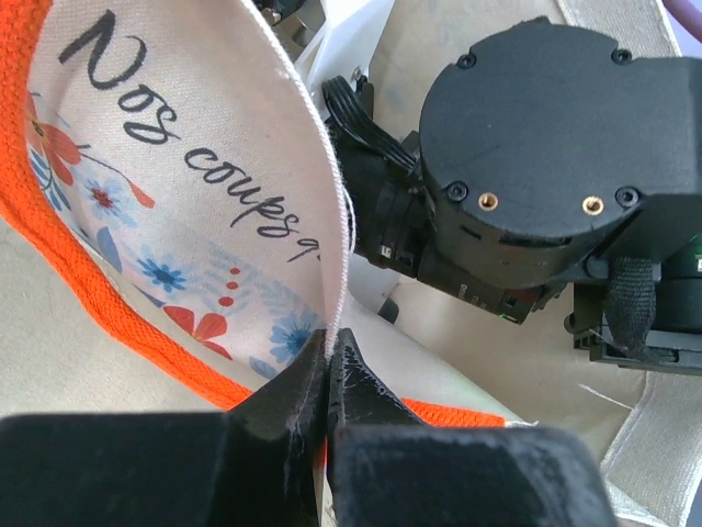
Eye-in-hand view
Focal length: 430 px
What is the distance between the camera and the spot at (634, 282)? Reply in plain English.
=> The spot at (634, 282) appears at a camera distance of 13.3cm.
Which sits closer to the camera, the spot at (668, 322) or the spot at (207, 427), in this frame? Reply in plain English.
=> Comparing the spot at (668, 322) and the spot at (207, 427), the smaller distance from the camera belongs to the spot at (207, 427).
Of the spot at (644, 188) and the spot at (619, 337), which sits deeper in the scene? Reply in plain English.
=> Of the pair the spot at (644, 188) and the spot at (619, 337), the one farther out is the spot at (619, 337).
